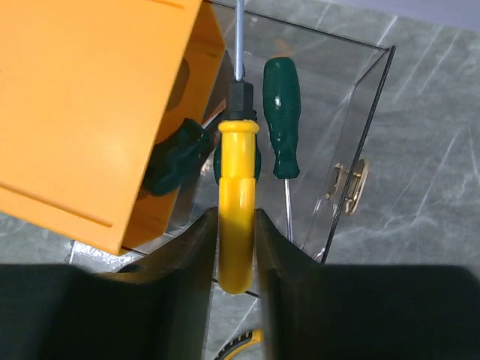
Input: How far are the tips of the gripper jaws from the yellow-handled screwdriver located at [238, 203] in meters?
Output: 0.019 m
